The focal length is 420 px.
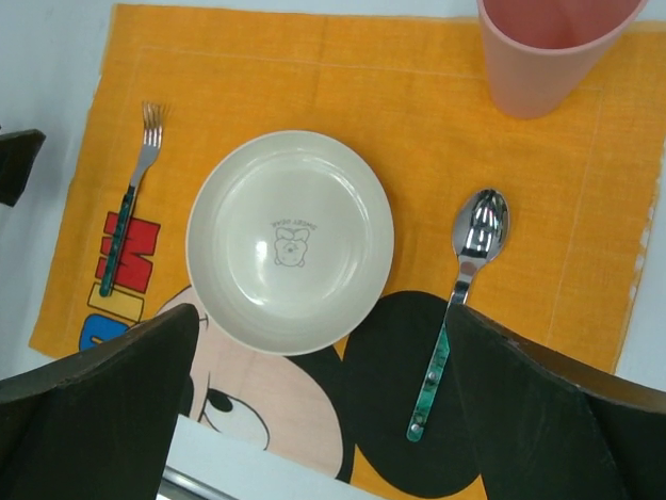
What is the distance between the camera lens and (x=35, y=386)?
76 mm

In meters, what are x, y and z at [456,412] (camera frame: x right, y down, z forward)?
(0.100, 0.131, 0.335)

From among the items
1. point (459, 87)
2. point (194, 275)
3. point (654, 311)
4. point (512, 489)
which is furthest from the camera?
point (194, 275)

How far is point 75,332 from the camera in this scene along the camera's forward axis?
0.46 metres

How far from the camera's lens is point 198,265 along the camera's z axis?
397 mm

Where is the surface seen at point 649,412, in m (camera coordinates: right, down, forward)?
(0.046, 0.024, 0.060)

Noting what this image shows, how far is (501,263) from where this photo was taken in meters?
0.34

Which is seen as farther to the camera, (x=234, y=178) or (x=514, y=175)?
(x=234, y=178)

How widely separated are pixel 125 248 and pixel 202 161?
13.0 cm

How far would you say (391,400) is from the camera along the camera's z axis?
35.1 cm

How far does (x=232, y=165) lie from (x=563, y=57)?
27.9 cm

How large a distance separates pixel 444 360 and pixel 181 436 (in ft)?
0.89

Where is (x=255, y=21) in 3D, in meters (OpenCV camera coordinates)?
(-0.080, -0.234, 0.428)

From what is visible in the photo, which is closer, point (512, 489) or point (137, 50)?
point (512, 489)

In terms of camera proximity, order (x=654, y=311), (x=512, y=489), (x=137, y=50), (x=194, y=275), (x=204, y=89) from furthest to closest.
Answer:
1. (x=137, y=50)
2. (x=204, y=89)
3. (x=194, y=275)
4. (x=654, y=311)
5. (x=512, y=489)

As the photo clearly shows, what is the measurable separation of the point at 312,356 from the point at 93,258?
10.95 inches

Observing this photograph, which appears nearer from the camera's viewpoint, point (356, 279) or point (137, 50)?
point (356, 279)

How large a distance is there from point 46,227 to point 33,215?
0.03 metres

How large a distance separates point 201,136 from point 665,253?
1.378 feet

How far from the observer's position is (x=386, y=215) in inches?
13.55

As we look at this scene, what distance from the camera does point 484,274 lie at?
1.112 feet

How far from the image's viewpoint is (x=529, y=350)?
0.10 m

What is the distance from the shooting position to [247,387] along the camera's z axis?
1.284 ft
